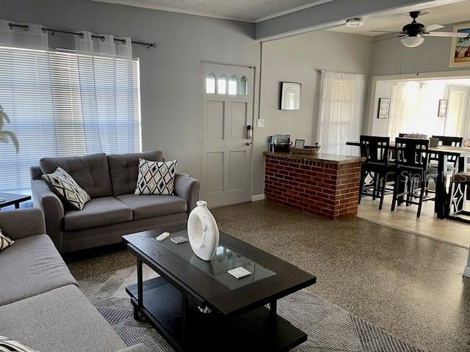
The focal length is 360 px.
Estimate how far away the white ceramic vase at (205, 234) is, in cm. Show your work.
Endpoints: (202, 200), (202, 260)
Actual size: about 33.5 cm
Size in the image = 260 - 200 = 60 px
Distance = focal length * actual size / size in the image = 360 * 33.5 / 60 = 201.0 cm
